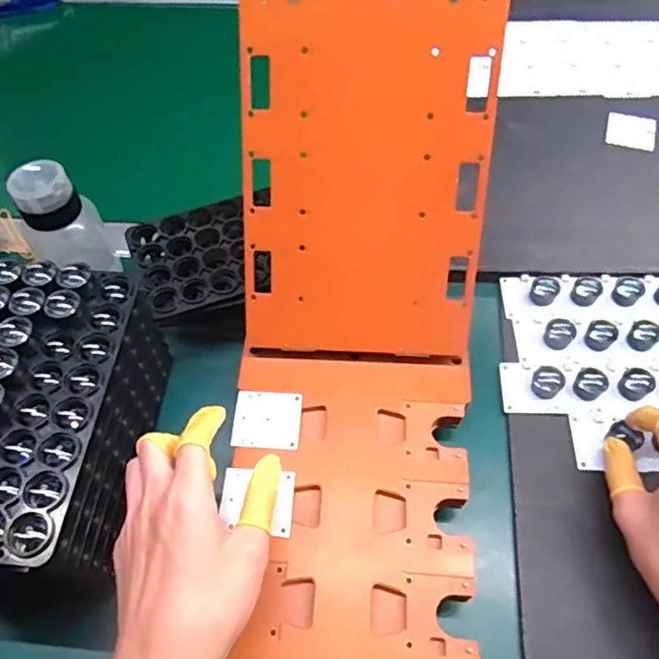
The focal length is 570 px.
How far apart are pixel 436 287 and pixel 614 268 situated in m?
0.201

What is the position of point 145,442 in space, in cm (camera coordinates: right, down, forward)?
(-11.2, 6.9, 33.7)

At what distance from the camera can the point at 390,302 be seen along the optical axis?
16.22 inches

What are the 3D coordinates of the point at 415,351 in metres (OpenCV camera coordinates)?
(0.062, 0.017, 0.422)

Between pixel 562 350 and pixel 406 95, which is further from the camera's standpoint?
pixel 562 350

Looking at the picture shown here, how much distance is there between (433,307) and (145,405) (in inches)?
8.70

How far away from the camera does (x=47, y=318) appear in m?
0.355

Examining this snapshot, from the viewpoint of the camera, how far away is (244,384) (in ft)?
1.372

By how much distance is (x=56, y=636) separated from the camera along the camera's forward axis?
35.4cm

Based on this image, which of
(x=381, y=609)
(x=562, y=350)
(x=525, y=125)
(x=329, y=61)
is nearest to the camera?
(x=381, y=609)

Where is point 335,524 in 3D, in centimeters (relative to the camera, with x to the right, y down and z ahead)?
(0.3, 12.7, 36.1)

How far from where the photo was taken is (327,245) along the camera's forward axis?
40.0 centimetres

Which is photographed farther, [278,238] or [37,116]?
[37,116]

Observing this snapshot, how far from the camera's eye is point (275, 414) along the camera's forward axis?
40.4 centimetres

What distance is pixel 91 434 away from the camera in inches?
12.76

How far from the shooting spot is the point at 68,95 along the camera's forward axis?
945mm

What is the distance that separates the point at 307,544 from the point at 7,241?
417 millimetres

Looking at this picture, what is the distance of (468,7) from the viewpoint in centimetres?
35.7

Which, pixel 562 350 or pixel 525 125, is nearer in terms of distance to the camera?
pixel 562 350

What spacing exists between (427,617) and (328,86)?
13.05 inches

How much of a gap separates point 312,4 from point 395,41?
5.4 centimetres

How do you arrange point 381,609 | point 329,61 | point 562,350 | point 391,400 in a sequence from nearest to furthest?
point 381,609 → point 329,61 → point 391,400 → point 562,350

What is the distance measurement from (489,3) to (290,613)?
38.1 centimetres
